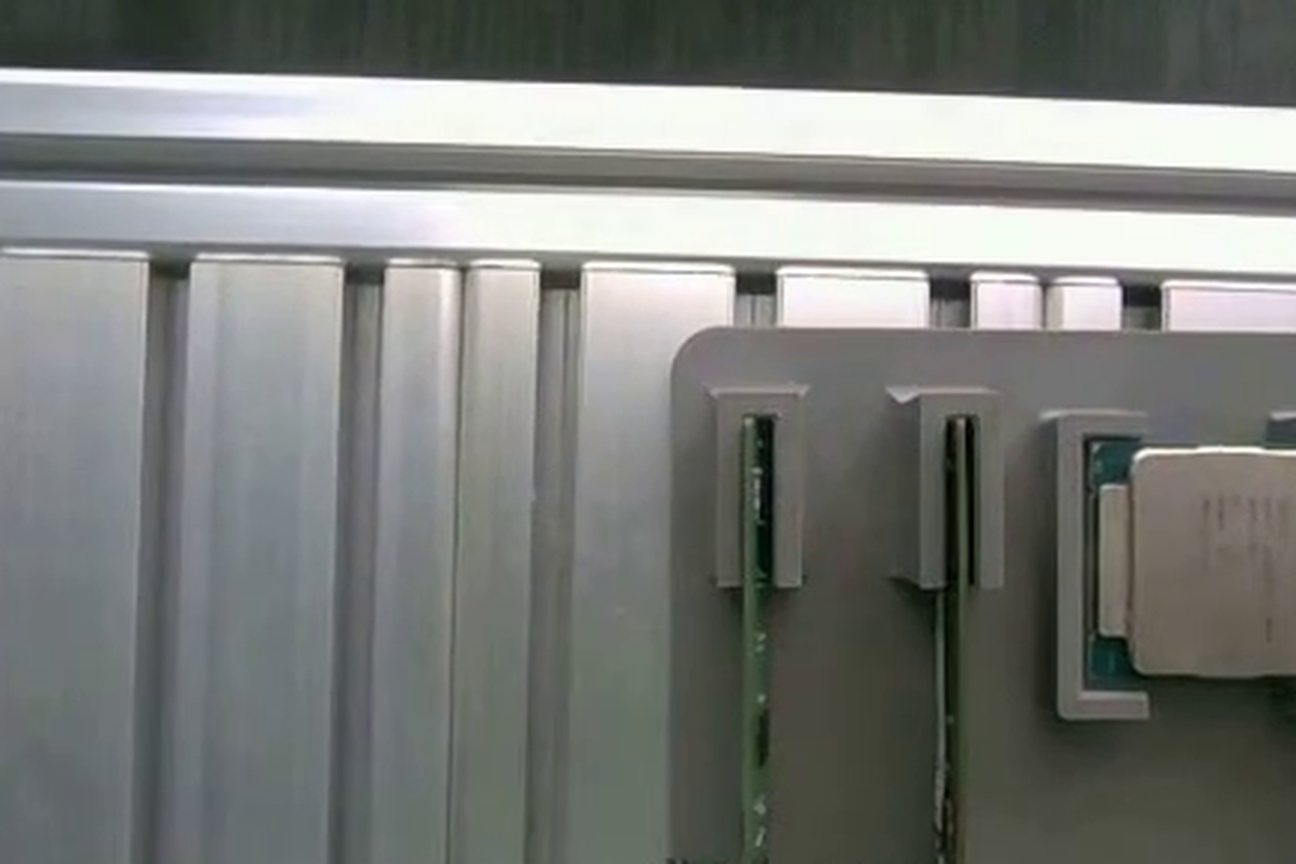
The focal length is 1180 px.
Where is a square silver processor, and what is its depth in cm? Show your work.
Position in the image: (1228, 555)
Endpoints: (1230, 448), (1230, 677)
Size in pixels = 677 - 448 = 229 px
Physical size ~ 4.3 cm
Depth = focal length * physical size / size in pixels = 1180 * 4.3 / 229 = 22.2 cm
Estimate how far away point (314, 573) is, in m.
0.235
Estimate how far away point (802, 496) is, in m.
0.231
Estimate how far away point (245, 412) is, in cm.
23.6
